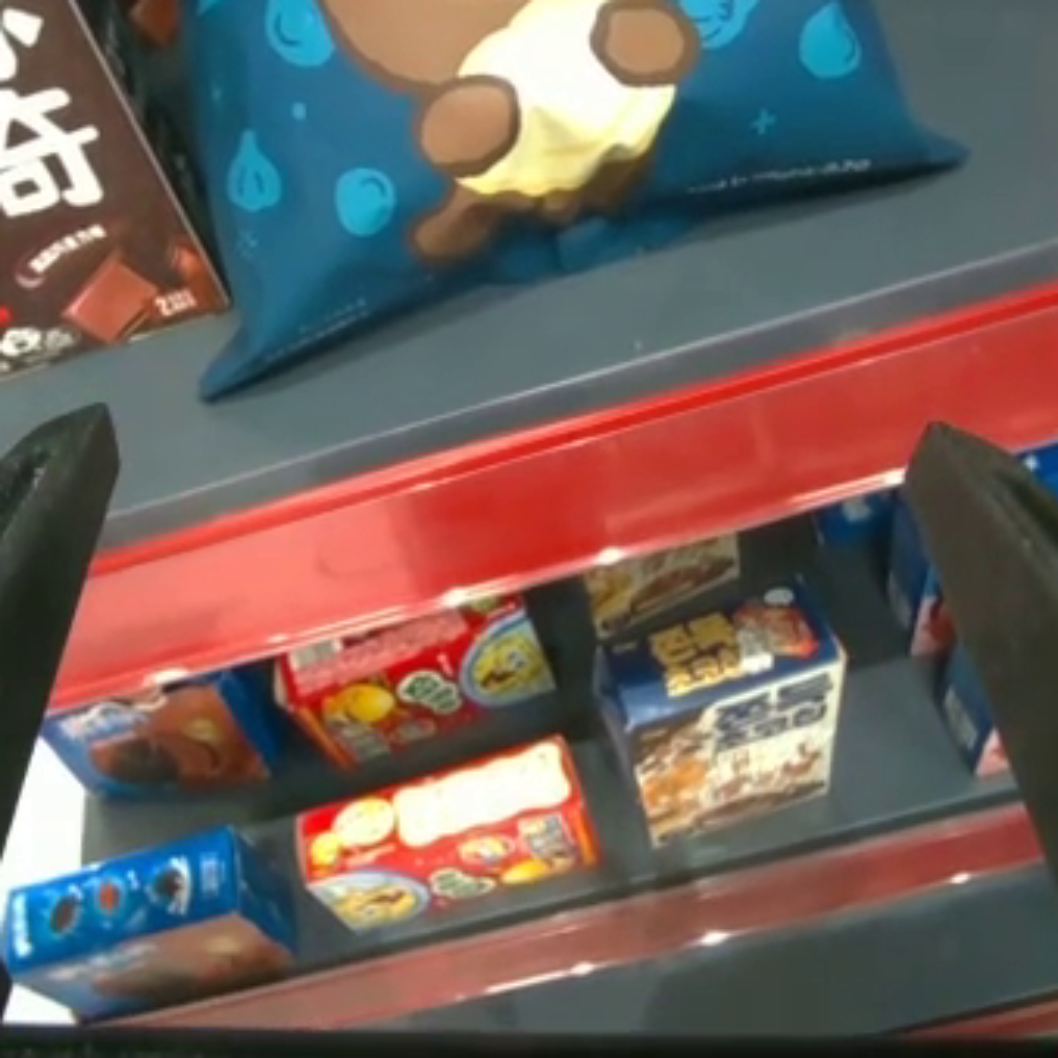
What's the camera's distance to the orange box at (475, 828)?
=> 51.6 cm
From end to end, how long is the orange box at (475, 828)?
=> 14.6 cm
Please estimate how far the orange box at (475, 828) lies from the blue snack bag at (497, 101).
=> 38.6 cm
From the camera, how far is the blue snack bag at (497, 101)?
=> 22.0 cm
